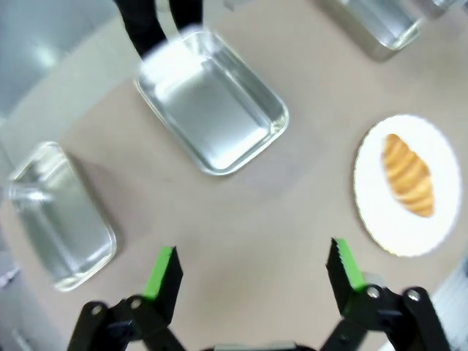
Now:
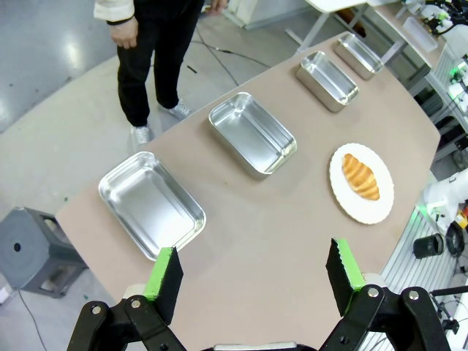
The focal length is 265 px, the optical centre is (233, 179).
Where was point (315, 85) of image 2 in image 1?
[347, 18]
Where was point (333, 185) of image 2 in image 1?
[356, 189]
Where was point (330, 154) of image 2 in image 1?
[364, 132]
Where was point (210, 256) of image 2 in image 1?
[139, 284]
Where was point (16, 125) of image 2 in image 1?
[40, 84]
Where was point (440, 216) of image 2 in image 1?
out of view
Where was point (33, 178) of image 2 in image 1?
[55, 137]
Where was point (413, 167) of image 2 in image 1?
out of view
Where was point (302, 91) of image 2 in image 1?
[325, 25]
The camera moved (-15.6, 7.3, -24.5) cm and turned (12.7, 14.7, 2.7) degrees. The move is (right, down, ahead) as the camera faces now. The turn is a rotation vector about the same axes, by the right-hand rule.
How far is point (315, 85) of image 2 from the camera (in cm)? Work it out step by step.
Match in image 1: (347, 18)
Lens distortion: too large to triangulate
Depth ≈ 68.2 cm
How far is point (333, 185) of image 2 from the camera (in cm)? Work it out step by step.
Match in image 1: (356, 189)
Lens distortion: too large to triangulate
Depth ≈ 61.2 cm
